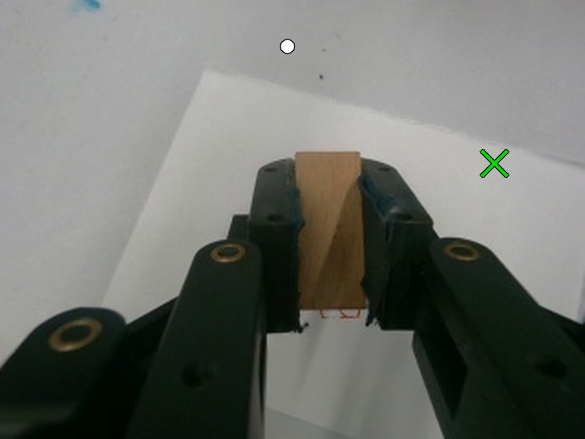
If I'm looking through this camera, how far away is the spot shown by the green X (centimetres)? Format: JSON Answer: {"answer_cm": 14}
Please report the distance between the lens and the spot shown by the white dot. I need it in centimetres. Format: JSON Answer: {"answer_cm": 15}
